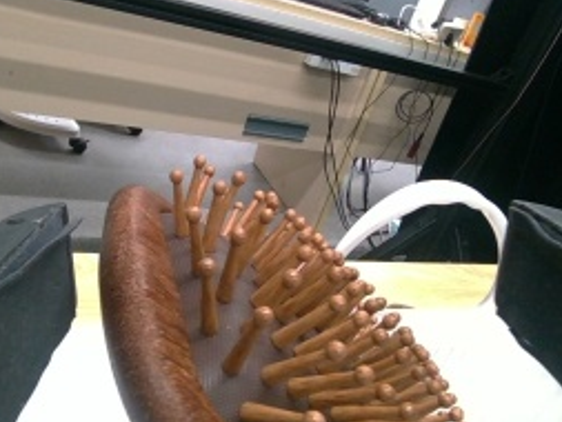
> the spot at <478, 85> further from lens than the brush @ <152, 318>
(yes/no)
yes
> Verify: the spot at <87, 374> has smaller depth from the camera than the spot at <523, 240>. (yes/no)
no
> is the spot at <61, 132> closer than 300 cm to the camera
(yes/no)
yes
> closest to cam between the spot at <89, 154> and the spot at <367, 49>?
spot at <367, 49>
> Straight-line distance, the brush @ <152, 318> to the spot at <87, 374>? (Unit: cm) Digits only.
20.6
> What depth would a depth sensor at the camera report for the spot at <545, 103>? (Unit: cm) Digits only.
128.6
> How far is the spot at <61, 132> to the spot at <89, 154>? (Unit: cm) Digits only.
13.0
